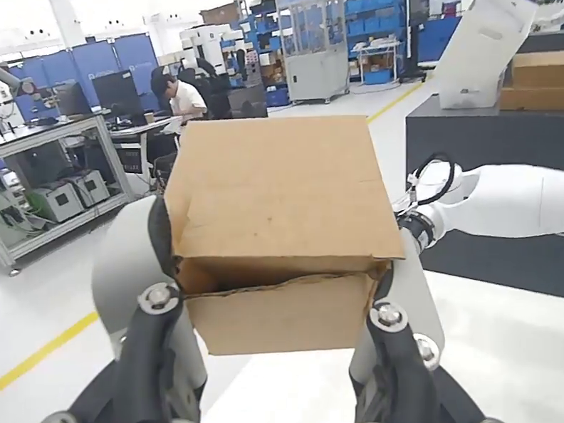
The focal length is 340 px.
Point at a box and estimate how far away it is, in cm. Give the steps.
Location: (288, 236)
Endpoints: (172, 240), (397, 228)
Size in pixels = √((397 - 172)² + (240 - 228)²) = 225 px
Actual size ≈ 7.2 cm
Depth = focal length · actual size / size in pixels = 340 · 7.2 / 225 = 10.9 cm
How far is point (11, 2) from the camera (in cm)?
600.5
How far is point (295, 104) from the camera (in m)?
6.534
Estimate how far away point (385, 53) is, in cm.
672.5
